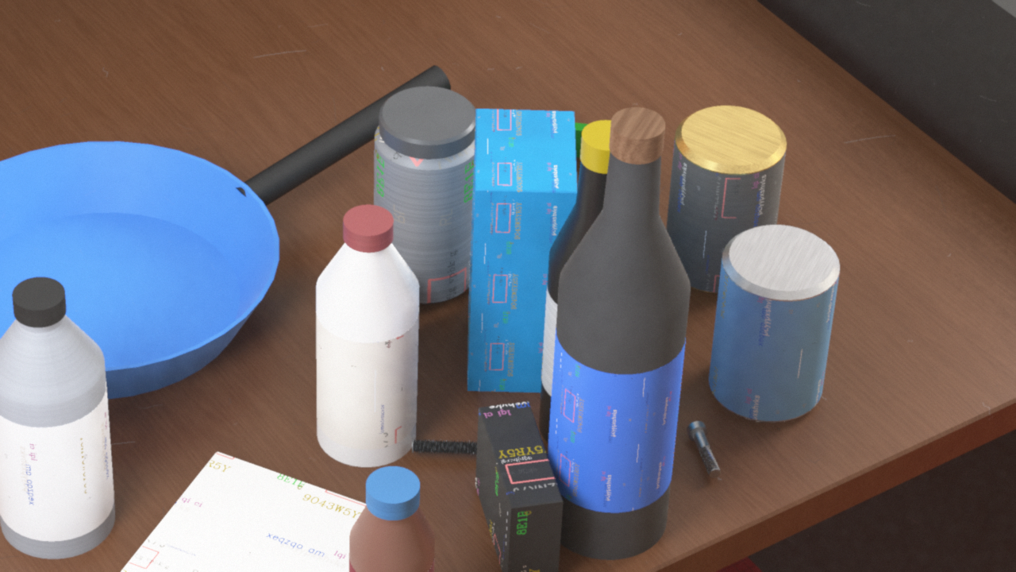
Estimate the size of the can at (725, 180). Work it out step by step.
True size ≈ 12.7 cm
Opposite edges: (711, 293), (735, 107)
Size in pixels = √((735 - 711)² + (293 - 107)²) = 188 px
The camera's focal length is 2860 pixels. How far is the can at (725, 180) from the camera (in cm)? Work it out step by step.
Distance from the camera = focal length · true size / size in pixels = 2860 · 12.7 / 188 = 193.2 cm
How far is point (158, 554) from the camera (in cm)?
170.4
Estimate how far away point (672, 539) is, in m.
1.751
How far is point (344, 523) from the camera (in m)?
1.730
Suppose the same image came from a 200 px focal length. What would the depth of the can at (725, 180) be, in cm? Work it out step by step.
Distance from the camera = focal length · true size / size in pixels = 200 · 12.7 / 188 = 13.5 cm
